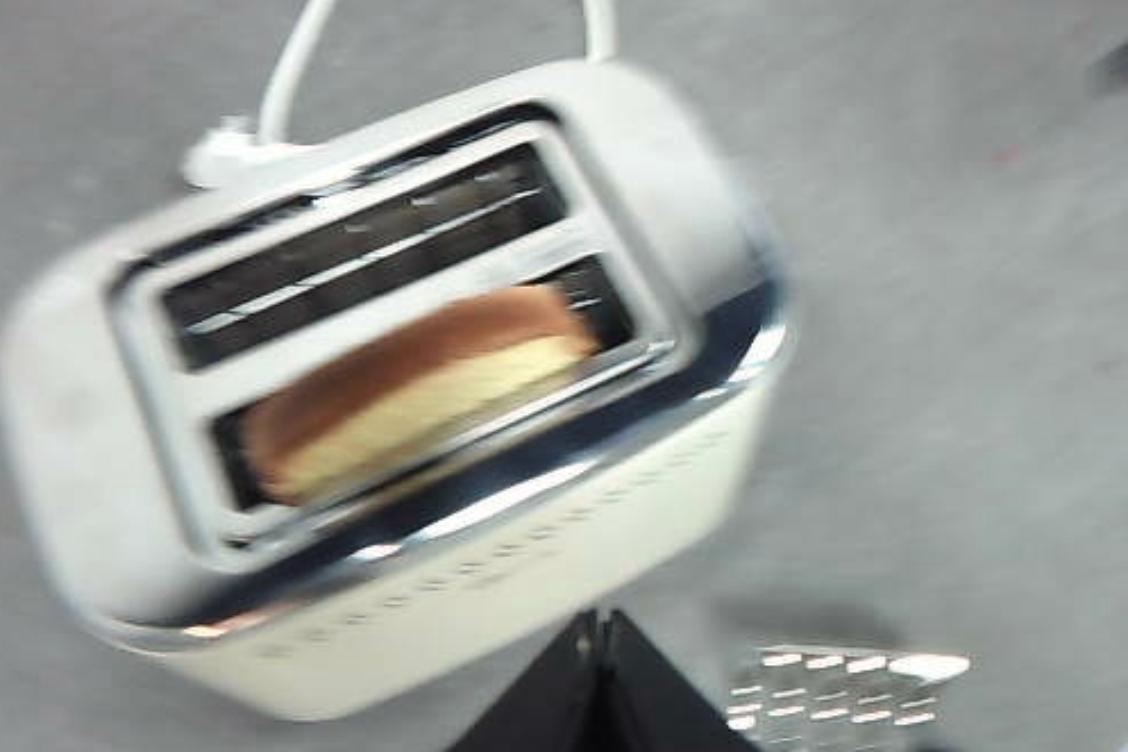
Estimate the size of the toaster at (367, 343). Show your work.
Actual span ≈ 25.1 cm
Opposite edges: (41, 549), (704, 131)
Span in the image = sqrt((704 - 41)^2 + (549 - 131)^2) = 784 px
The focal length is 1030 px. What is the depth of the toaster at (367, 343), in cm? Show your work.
Depth = focal length * actual span / span in the image = 1030 * 25.1 / 784 = 33.0 cm
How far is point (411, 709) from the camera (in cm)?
46.7
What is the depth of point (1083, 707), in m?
0.46
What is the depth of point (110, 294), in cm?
34.0
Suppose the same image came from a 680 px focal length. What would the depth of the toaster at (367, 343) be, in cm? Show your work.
Depth = focal length * actual span / span in the image = 680 * 25.1 / 784 = 21.8 cm
